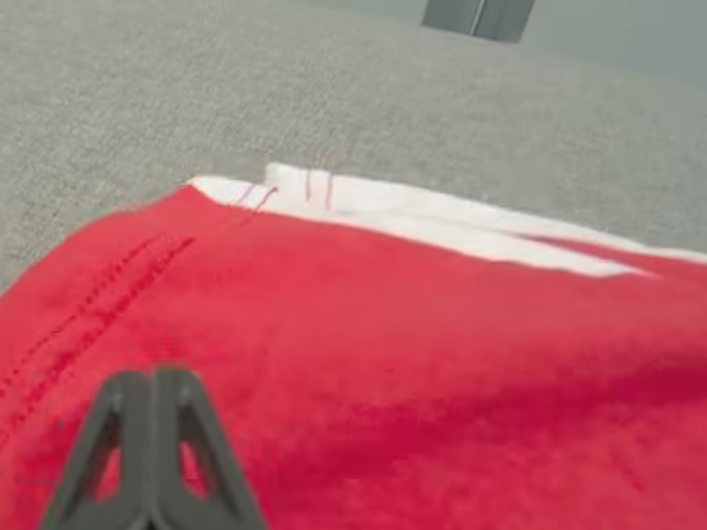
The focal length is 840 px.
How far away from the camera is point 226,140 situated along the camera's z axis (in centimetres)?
25.7

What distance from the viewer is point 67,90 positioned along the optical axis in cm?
26.1

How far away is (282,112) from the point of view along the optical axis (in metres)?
0.274

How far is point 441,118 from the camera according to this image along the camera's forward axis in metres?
0.288

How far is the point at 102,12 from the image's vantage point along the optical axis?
0.313 m

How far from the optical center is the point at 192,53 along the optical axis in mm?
296

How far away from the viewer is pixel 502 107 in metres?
0.302

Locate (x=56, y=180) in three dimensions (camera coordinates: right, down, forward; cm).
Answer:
(-8.1, -2.4, 22.4)

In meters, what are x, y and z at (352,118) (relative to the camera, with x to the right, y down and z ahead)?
(-0.001, -0.046, 0.279)

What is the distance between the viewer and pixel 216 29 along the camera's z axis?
0.315 metres

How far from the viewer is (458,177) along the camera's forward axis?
0.848 feet
